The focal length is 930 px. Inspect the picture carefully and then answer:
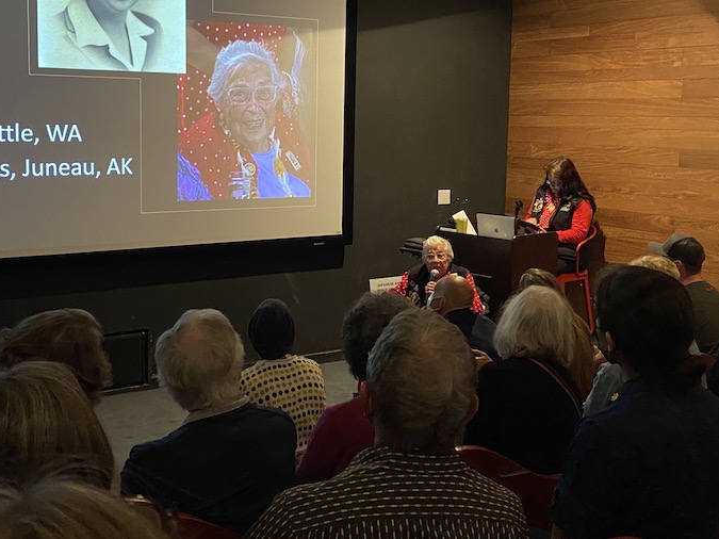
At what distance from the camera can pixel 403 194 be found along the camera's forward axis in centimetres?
707

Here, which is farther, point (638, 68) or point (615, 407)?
point (638, 68)

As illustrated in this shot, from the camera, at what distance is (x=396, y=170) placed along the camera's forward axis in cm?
701

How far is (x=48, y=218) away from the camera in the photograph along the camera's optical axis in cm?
535

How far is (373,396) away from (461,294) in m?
2.35

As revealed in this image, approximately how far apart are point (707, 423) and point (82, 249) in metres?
4.22

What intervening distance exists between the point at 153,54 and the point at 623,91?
3426 millimetres

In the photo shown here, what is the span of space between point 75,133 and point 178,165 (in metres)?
0.70

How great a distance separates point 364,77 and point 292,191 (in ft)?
3.41

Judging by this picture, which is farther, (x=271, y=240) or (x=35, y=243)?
(x=271, y=240)

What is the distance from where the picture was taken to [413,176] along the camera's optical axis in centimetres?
711

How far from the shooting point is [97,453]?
1429mm

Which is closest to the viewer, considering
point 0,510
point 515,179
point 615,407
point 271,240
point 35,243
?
point 0,510

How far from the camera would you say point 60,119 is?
5.32 metres

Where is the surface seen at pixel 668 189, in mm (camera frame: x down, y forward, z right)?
(-574, 6656, 2203)

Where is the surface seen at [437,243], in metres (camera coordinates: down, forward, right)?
(-0.16, 5.76, 0.48)

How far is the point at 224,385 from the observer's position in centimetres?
265

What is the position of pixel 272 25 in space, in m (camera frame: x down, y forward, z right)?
(-1.62, 6.16, -0.58)

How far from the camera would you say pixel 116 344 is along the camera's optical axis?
581cm

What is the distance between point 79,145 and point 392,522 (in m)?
4.30

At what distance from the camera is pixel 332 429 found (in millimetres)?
2697

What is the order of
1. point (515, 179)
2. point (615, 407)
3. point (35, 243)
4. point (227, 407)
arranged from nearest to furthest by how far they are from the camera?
point (615, 407) < point (227, 407) < point (35, 243) < point (515, 179)

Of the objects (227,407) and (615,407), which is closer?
(615,407)
